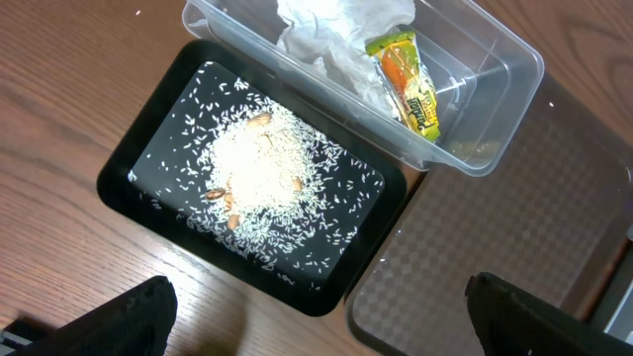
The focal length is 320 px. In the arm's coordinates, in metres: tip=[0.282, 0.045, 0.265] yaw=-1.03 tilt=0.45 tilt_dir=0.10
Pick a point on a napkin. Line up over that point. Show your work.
Napkin: at (336, 30)
Spot straight below the gripper: (269, 195)
Error right in the picture ≈ 0.065 m
Error up in the picture ≈ 0.171 m
Picture right, in the arm's axes = (cos(yaw), sin(yaw)) = (cos(-1.03), sin(-1.03)) = (0.515, -0.857)
Picture up, in the arm's axes = (-sin(yaw), cos(yaw)) = (0.857, 0.515)
Move = error right * picture right + error up * picture up = 0.065 * (0.515, -0.857) + 0.171 * (0.857, 0.515) = (0.180, 0.032) m
Target = tip + move = (0.282, 0.045) + (0.180, 0.032) = (0.462, 0.077) m
Distance to move = sqrt(0.180^2 + 0.032^2) = 0.183 m
Lined up to begin with (within 0.02 m)? 0.183 >= 0.02, so no
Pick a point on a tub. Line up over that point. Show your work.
Tub: at (495, 99)
Spot straight below the gripper: (269, 195)
Error right in the picture ≈ 0.232 m
Error up in the picture ≈ 0.106 m
Picture right, in the arm's axes = (cos(yaw), sin(yaw)) = (cos(-1.03), sin(-1.03)) = (0.515, -0.857)
Picture up, in the arm's axes = (-sin(yaw), cos(yaw)) = (0.857, 0.515)
Move = error right * picture right + error up * picture up = 0.232 * (0.515, -0.857) + 0.106 * (0.857, 0.515) = (0.210, -0.144) m
Target = tip + move = (0.282, 0.045) + (0.210, -0.144) = (0.492, -0.099) m
Distance to move = sqrt(0.210^2 + (-0.144)^2) = 0.255 m
Lined up to begin with (within 0.02 m)? 0.255 >= 0.02, so no
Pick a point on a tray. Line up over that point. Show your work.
Tray: at (158, 109)
Spot straight below the gripper: (269, 195)
Error right in the picture ≈ -0.114 m
Error up in the picture ≈ 0.090 m
Picture right, in the arm's axes = (cos(yaw), sin(yaw)) = (cos(-1.03), sin(-1.03)) = (0.515, -0.857)
Picture up, in the arm's axes = (-sin(yaw), cos(yaw)) = (0.857, 0.515)
Move = error right * picture right + error up * picture up = -0.114 * (0.515, -0.857) + 0.090 * (0.857, 0.515) = (0.018, 0.144) m
Target = tip + move = (0.282, 0.045) + (0.018, 0.144) = (0.300, 0.189) m
Distance to move = sqrt(0.018^2 + 0.144^2) = 0.145 m
Lined up to begin with (within 0.02 m)? 0.145 >= 0.02, so no
